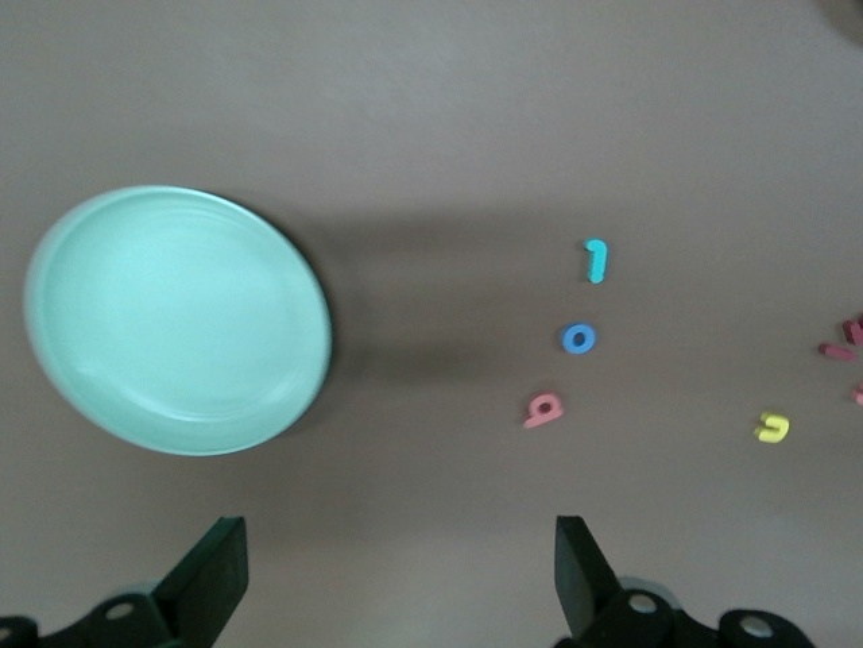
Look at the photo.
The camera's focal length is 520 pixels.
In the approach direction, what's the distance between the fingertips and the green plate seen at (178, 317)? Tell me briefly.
Close to 0.224 meters.
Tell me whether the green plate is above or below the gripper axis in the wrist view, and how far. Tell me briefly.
Should be 0.052 meters up.
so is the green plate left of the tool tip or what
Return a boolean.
True
